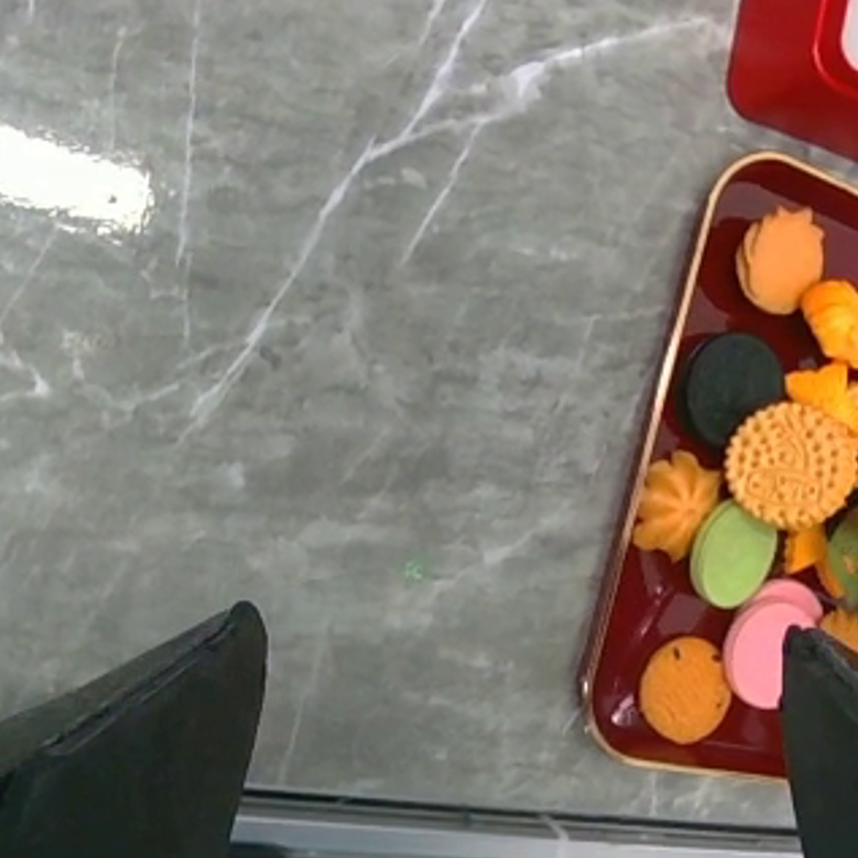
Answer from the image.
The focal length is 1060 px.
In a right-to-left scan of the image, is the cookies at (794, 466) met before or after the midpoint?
before
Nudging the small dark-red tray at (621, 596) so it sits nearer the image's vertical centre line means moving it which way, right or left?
left
